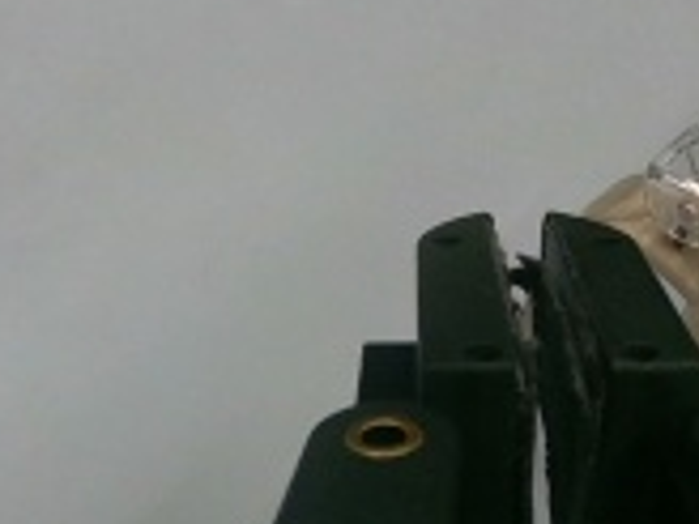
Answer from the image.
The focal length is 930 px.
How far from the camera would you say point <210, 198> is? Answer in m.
From the lens, point <210, 198> is about 0.276 m away.
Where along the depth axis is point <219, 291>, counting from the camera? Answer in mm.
The range from the camera to point <219, 291> is 254 mm.
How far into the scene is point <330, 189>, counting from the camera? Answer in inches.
The distance between the lens and point <330, 189> is 11.2 in.
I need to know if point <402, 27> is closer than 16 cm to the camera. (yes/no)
No.
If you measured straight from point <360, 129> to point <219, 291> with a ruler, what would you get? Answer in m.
As the crow flies, point <360, 129> to point <219, 291> is 0.080 m.
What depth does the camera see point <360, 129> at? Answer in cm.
The estimated depth of point <360, 129> from the camera is 30.2 cm.
